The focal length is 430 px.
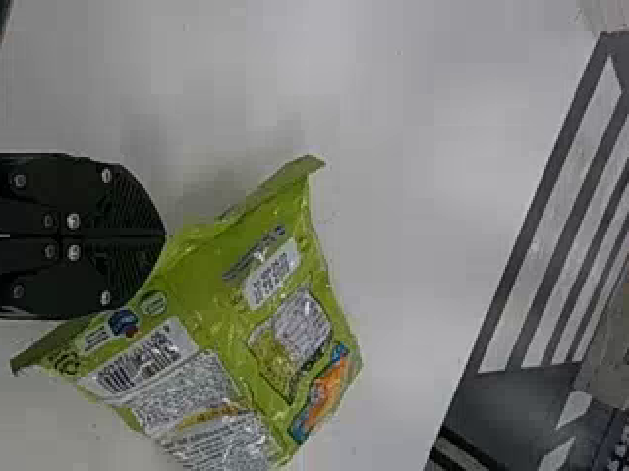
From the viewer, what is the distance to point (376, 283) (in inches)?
15.50

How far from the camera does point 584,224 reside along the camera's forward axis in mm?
3657

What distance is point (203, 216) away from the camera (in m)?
0.251

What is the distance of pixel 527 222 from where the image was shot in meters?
2.746

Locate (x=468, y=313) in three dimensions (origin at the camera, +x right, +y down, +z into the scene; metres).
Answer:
(0.196, 0.099, 0.556)

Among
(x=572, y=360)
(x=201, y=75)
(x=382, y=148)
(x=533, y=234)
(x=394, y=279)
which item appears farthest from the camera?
(x=572, y=360)

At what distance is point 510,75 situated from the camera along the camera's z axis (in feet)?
1.467

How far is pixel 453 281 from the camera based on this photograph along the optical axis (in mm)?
499

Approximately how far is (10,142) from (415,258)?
0.347 meters

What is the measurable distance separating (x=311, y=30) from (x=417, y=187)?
0.592 feet

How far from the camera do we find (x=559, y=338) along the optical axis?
4287mm

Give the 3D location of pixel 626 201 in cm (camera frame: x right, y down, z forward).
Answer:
(311.5, -34.6, 441.7)

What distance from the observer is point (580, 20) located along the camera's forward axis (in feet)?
1.729

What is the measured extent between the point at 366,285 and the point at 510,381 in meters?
3.755

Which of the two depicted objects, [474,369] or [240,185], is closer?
[240,185]

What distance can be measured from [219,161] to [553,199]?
3163mm

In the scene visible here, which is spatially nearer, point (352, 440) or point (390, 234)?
point (390, 234)

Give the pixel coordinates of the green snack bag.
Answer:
(211, 285)
